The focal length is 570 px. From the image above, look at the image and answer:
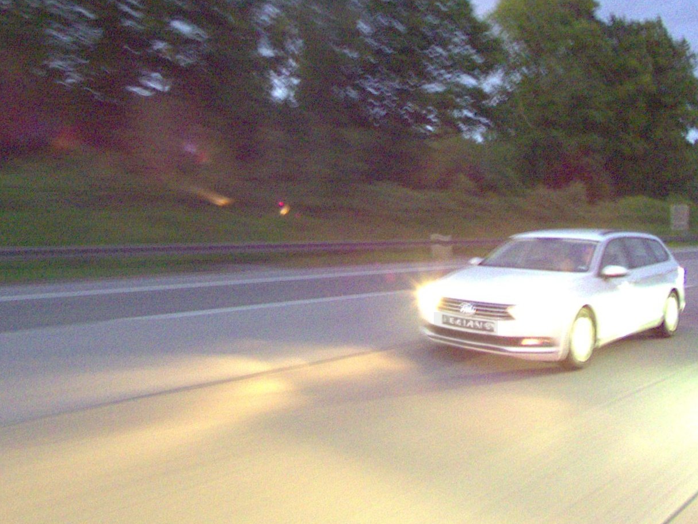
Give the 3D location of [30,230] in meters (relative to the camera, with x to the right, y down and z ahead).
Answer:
(-10.25, -0.95, 17.77)

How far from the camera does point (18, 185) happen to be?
1890 cm

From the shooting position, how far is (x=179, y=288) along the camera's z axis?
13.1 metres

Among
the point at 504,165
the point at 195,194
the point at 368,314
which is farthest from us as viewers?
the point at 504,165

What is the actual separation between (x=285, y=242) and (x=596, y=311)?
1499cm

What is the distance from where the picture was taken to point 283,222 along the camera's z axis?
25.1 meters

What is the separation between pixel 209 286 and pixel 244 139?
23897mm

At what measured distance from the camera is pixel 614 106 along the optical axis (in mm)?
67479

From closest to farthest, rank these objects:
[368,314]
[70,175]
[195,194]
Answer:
[368,314] → [70,175] → [195,194]

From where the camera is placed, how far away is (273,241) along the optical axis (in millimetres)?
20098

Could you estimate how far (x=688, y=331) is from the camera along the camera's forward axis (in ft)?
28.2

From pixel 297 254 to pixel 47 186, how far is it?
9.24 metres

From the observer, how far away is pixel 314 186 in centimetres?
2795

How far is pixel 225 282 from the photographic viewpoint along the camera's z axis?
1481 cm

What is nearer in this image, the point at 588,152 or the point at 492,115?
the point at 492,115

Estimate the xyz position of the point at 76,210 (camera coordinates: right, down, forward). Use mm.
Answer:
(-9635, -1742, 19595)

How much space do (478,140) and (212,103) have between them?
3422cm

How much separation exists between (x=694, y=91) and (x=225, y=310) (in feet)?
258

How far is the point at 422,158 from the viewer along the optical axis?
50.2 metres

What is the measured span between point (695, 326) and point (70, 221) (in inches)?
695

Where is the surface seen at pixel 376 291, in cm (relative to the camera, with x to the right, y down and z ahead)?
(60, 62, 1311)

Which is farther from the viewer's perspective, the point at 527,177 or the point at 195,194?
the point at 527,177

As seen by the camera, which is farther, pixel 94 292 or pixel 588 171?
pixel 588 171
